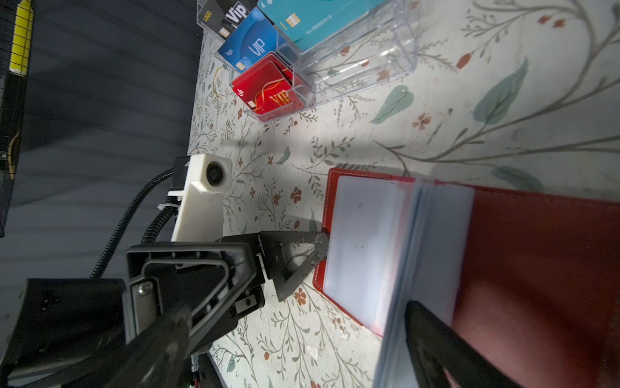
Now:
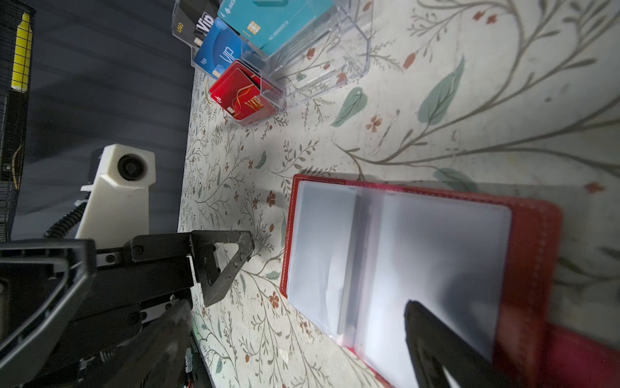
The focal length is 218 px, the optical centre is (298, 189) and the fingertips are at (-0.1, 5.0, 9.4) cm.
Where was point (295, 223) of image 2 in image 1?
[333, 218]
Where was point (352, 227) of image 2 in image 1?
[398, 222]
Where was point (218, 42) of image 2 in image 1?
[250, 33]
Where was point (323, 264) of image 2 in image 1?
[363, 259]
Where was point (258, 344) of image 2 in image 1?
[280, 341]
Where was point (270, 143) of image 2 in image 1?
[295, 138]
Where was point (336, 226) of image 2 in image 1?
[379, 221]
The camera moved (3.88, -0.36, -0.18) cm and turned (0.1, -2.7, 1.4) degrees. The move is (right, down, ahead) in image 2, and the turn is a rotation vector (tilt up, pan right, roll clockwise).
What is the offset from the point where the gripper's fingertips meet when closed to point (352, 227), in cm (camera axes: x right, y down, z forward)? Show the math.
Same point in image 1: (398, 222)
Lens distortion: small
Corrected for the turn = (398, 222) rotated by (-0.1, 2.7, -1.4) degrees = (412, 221)
Disparity in x = 412 − 352 = 60 px
Pixels from centre = 412 − 298 = 114 px
Depth = (focal length × move right − pixels from centre × move ahead) ÷ disparity = (218 × 3.88 − 114 × (-0.18)) ÷ 60 = (845.84 − (-20.52)) ÷ 60 = 866.36 ÷ 60 = 14.4 cm
Right of the camera = (x − centre x) × depth ÷ focal length = (352 − 298) × 14.4 ÷ 218 = 3.6 cm
Down from the camera = (y − centre y) × depth ÷ focal length = (227 − 189) × 14.4 ÷ 218 = 2.5 cm
From the fingertips = (right, down, depth) − fingertips = (3.6, 2.5, 14.4) − (-0.1, 5.0, 9.4) = (3.7, -2.5, 5.0) cm
Between the fingers? no
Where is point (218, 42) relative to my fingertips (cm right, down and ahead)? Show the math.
Same point in image 1: (250, 33)
Lens distortion: small
Corrected for the turn = (250, 33) rotated by (-0.1, 2.7, -1.4) degrees = (257, 36)
Disparity in x = 257 − 218 = 39 px
Pixels from centre = 257 − 298 = -41 px
Depth = (focal length × move right − pixels from centre × move ahead) ÷ disparity = (218 × 3.88 − (-41) × (-0.18)) ÷ 39 = (845.84 − 7.38) ÷ 39 = 838.46 ÷ 39 = 21.5 cm
Right of the camera ≈ -7.9 cm
Down from the camera ≈ -13.6 cm
From the fingertips = (right, down, depth) − fingertips = (-7.9, -13.6, 21.5) − (-0.1, 5.0, 9.4) = (-7.8, -18.6, 12.1) cm
Between the fingers? no
